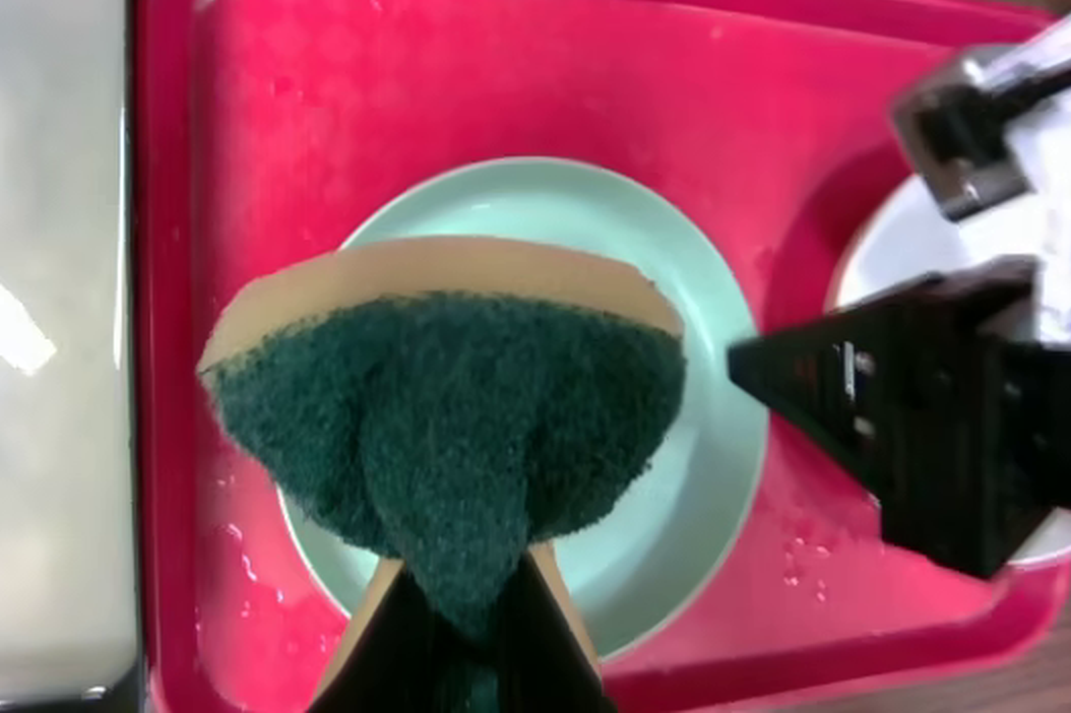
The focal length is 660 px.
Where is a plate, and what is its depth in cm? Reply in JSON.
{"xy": [641, 561], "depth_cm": 25.9}
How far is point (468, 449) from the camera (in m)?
0.075
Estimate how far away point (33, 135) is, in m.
0.204
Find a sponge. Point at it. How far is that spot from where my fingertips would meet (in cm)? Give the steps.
Where the fingertips would meet: at (467, 582), depth ~ 9.5 cm
Sponge: at (442, 374), depth ~ 7.4 cm
Forward = object depth - fingertip depth = 7.4 - 9.5 = -2.1 cm
Right of the fingertips ~ -0.3 cm
Down from the fingertips ~ -3.1 cm
Distance = sqrt(forward**2 + right**2 + down**2) = sqrt((-2.1)**2 + (-0.3)**2 + (-3.1)**2) = 3.8 cm
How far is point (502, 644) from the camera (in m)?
0.071
